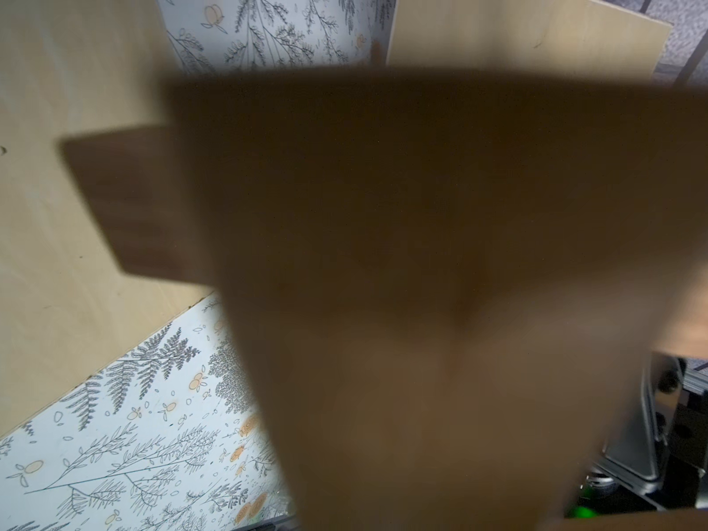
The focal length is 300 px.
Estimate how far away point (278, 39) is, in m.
0.261
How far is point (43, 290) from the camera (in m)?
0.176
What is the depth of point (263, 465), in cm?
48.3
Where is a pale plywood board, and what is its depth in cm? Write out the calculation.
Position in the image: (589, 39)
Edges: (394, 26), (664, 43)
Span in pixels = sqrt((664 - 394)**2 + (43 - 26)**2) = 271 px
True span ~ 29.6 cm
Distance from the camera = focal length * true span / span in pixels = 300 * 29.6 / 271 = 32.8 cm
